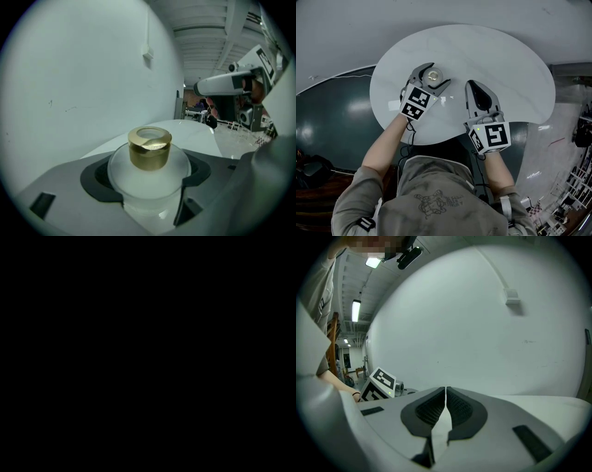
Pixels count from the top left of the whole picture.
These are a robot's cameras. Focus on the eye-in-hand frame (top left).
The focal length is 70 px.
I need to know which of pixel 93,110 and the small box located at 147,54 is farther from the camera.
the small box located at 147,54
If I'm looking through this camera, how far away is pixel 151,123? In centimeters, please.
about 66.9 cm
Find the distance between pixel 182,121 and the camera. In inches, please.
about 29.7 in
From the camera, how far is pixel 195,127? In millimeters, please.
about 557 mm
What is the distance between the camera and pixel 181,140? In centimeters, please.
about 37.3 cm
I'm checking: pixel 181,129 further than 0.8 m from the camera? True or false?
false
